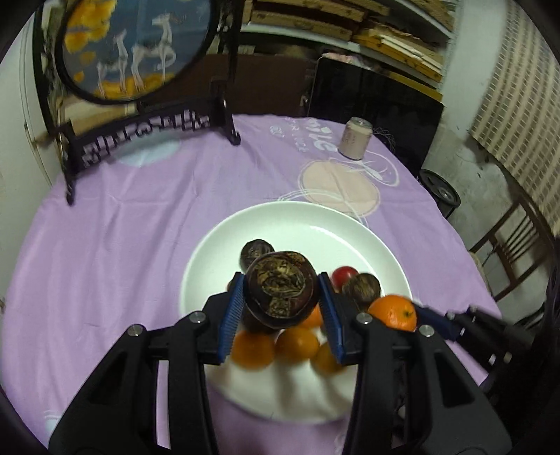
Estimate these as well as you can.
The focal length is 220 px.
Query: What is the distance between the camera and the surface at (385, 125)?
[A] 64 centimeters [B] 190 centimeters [C] 37 centimeters [D] 110 centimeters
Result: D
Query: Range to the surface at (392, 162)?
[A] 73 centimeters [B] 50 centimeters [C] 34 centimeters [D] 107 centimeters
Result: B
Query: Depth to the surface at (121, 281), please.
[A] 28 centimeters [B] 20 centimeters
Result: B
Query: Report the depth value at the surface at (332, 158).
[A] 45 centimeters [B] 80 centimeters
Result: A
Query: i need the depth for the surface at (313, 366)
[A] 11 centimeters [B] 18 centimeters
Result: B
Query: The surface at (200, 213) and the surface at (451, 148): which one is nearer to the camera?
[A] the surface at (200, 213) [B] the surface at (451, 148)
Result: A
Query: Please determine how far apart the surface at (332, 158) and the surface at (385, 125) are.
[A] 95 centimeters [B] 30 centimeters [C] 44 centimeters [D] 65 centimeters
Result: A
